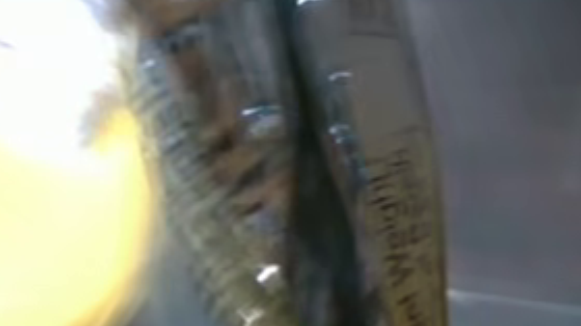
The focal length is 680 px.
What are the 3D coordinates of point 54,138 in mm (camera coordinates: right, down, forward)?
(-80, -8, 260)

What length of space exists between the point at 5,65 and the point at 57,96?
2.2 cm

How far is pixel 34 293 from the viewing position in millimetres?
258

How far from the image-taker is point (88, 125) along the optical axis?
25.6cm

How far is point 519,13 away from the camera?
0.225 meters

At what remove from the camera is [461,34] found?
0.750 feet

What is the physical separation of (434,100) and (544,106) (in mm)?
38

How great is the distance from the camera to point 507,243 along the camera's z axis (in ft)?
0.719

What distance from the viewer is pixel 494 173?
0.222 meters

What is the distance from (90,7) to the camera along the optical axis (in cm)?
25.7

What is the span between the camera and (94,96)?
256mm

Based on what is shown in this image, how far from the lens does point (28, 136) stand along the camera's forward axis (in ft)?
0.860

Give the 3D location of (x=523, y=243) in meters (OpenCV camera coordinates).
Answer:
(0.079, 0.027, 0.218)

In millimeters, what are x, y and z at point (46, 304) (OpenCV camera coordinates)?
(-85, 51, 256)
